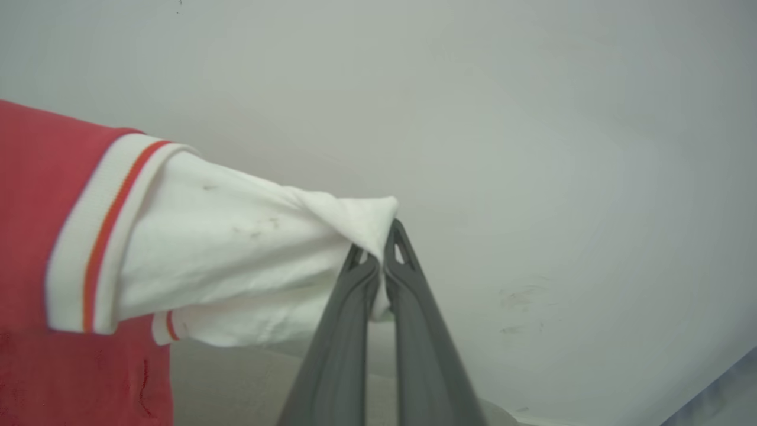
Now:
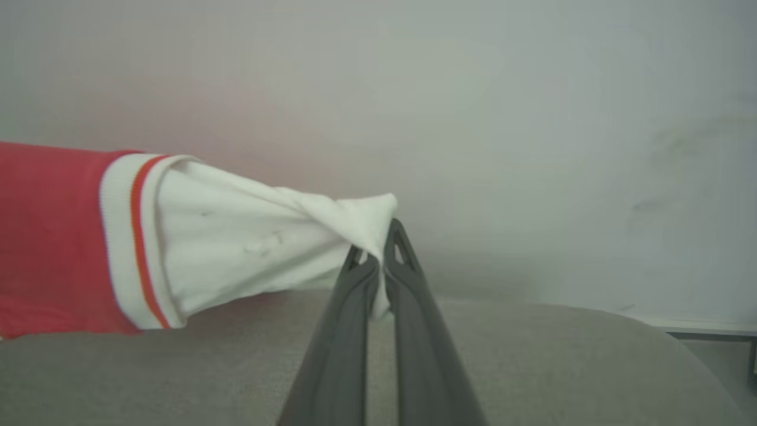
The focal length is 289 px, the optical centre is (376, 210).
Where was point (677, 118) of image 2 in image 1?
[520, 278]
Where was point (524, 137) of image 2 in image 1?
[438, 278]
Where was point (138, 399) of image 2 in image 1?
[219, 395]
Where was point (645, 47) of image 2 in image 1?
[493, 244]
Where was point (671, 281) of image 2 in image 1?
[557, 382]
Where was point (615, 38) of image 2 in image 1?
[477, 239]
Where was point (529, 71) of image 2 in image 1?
[437, 248]
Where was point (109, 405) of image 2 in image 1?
[204, 396]
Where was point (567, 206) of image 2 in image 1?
[470, 319]
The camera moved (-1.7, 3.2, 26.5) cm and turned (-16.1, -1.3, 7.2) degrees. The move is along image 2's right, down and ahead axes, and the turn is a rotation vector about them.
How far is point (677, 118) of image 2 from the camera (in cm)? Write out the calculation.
In image 1: (520, 278)
Lens distortion: too large to triangulate
Depth by eye ≈ 27.5 cm
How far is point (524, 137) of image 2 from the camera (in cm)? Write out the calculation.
In image 1: (438, 278)
Lens distortion: small
Corrected for the turn = (438, 278) rotated by (16.1, 1.3, -7.2) degrees = (446, 187)
Parallax in x = 446 - 524 = -78 px
Pixels from centre = 446 - 376 = 70 px
Depth = (focal length × move right - pixels from centre × move ahead) / parallax = (289 × (-1.7) - 70 × 26.5) / (-78) = (-491.3 - 1855) / (-78) = -2346.3 / (-78) = 30.1 cm
